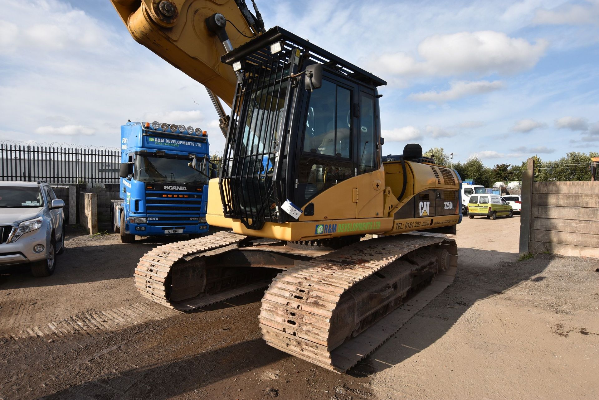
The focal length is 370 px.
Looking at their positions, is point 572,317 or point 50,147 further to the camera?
point 50,147

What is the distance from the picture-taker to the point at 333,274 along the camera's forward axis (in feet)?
12.2

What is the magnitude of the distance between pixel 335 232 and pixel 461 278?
445 centimetres

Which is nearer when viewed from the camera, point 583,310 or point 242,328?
point 242,328

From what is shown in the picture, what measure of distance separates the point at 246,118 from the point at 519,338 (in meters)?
4.12

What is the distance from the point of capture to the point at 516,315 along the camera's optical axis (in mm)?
5148

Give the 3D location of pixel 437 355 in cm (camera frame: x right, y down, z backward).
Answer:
(145, 163, -387)

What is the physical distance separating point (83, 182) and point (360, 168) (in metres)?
13.9

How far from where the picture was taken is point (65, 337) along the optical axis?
13.3 feet

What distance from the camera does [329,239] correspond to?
190 inches

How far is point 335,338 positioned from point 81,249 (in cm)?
814

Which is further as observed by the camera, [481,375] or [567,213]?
[567,213]

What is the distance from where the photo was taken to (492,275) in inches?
302

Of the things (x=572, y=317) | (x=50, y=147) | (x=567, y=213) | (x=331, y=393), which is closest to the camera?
(x=331, y=393)

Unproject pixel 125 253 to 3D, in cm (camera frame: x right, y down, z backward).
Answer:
(-420, 128, -891)

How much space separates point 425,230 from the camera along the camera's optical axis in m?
7.47

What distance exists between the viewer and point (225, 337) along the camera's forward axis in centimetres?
416

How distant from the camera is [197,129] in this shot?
1052cm

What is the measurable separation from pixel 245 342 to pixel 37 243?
14.2 ft

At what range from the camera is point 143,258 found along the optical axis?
505 centimetres

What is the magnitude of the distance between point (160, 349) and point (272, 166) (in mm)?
2222

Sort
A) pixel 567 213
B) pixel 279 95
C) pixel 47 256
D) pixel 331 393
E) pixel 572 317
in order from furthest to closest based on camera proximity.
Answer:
1. pixel 567 213
2. pixel 47 256
3. pixel 572 317
4. pixel 279 95
5. pixel 331 393

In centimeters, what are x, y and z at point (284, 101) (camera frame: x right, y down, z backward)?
(-15, -100, -375)
